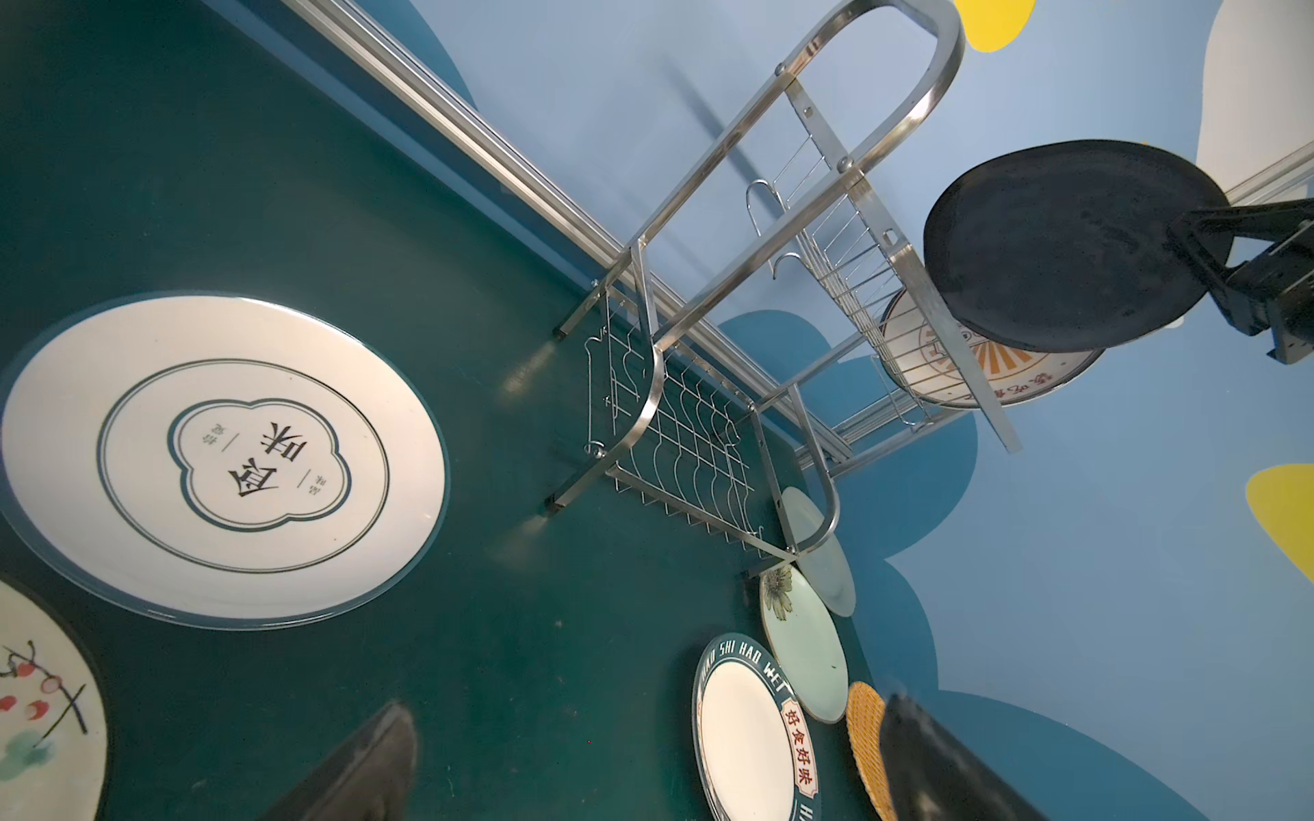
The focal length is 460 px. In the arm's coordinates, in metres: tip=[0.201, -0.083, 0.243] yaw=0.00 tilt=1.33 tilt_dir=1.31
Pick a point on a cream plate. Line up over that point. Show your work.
Cream plate: at (226, 463)
Going straight down, the gripper lands at: (299, 816)
Error right in the image ≈ -0.103 m
Error up in the image ≈ 0.139 m
Image right, in the arm's axes = (cos(yaw), sin(yaw)) = (cos(0.00), sin(0.00)) = (1.000, 0.000)
Image up, in the arm's axes = (-sin(yaw), cos(yaw)) = (0.000, 1.000)
Move = error right × image right + error up × image up = -0.103 × (1.000, 0.000) + 0.139 × (0.000, 1.000) = (-0.103, 0.139) m
Target = tip + move = (0.201, -0.083) + (-0.103, 0.139) = (0.098, 0.056) m
Length of the move = √((-0.103)² + 0.139²) = 0.173 m
Already lined up (within 0.02 m)? 0.173 ≥ 0.02, so no
